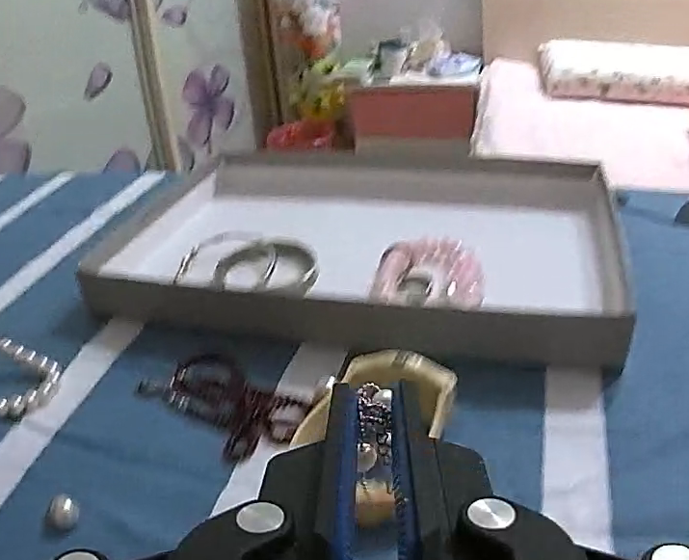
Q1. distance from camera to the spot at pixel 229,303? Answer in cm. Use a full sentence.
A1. The camera is separated from the spot at pixel 229,303 by 32 cm.

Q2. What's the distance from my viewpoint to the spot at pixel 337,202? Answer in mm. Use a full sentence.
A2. The camera sees the spot at pixel 337,202 at a depth of 473 mm.

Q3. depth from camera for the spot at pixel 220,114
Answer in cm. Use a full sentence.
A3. The distance from the camera to the spot at pixel 220,114 is 202 cm.

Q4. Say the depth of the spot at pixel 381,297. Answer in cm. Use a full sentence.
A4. In this image, the depth of the spot at pixel 381,297 is roughly 34 cm.

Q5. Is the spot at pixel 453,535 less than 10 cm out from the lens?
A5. yes

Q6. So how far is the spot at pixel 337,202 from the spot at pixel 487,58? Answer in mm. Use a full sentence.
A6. The estimated distance from the spot at pixel 487,58 to the spot at pixel 337,202 is 1837 mm.

